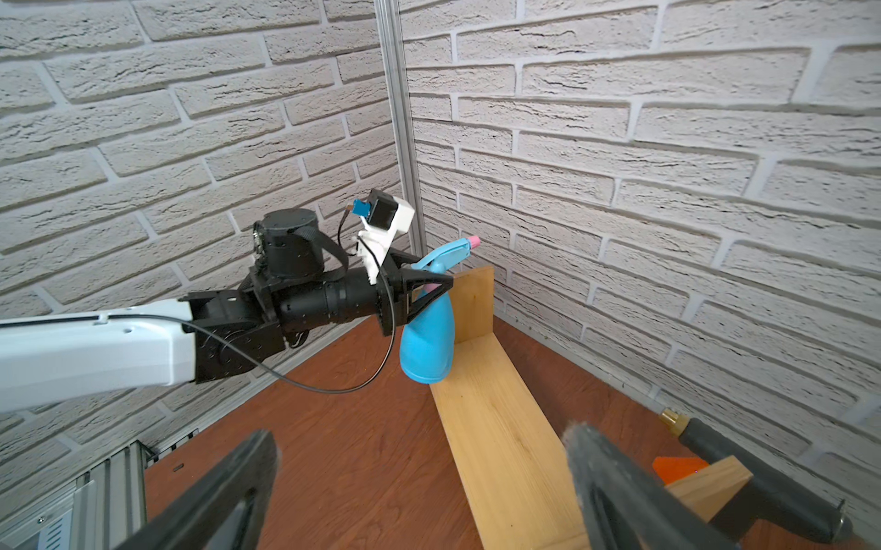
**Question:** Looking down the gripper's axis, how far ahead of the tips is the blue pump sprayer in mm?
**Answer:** 279

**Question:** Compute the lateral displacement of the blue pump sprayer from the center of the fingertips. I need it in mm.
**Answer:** right: 3

